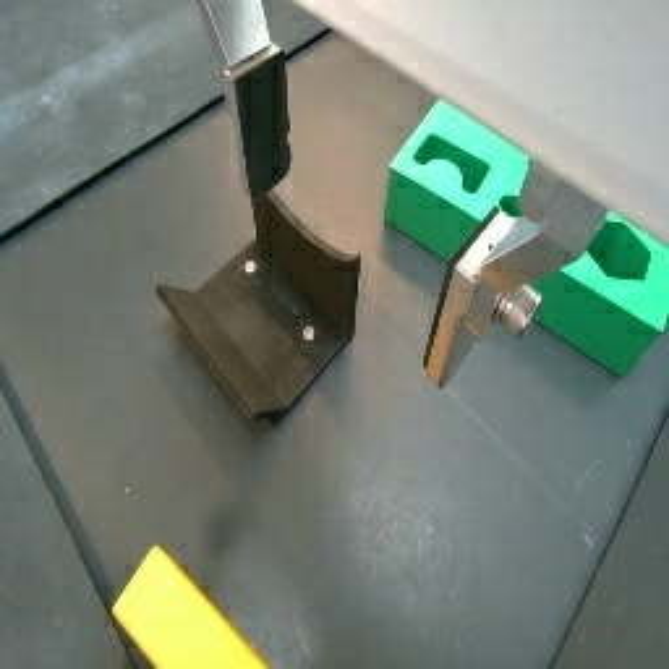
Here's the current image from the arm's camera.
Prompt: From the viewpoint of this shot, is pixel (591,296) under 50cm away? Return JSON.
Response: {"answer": true}

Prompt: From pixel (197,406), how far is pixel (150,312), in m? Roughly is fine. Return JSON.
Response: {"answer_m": 0.09}

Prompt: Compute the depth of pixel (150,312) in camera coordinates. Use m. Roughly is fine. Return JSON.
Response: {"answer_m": 0.35}

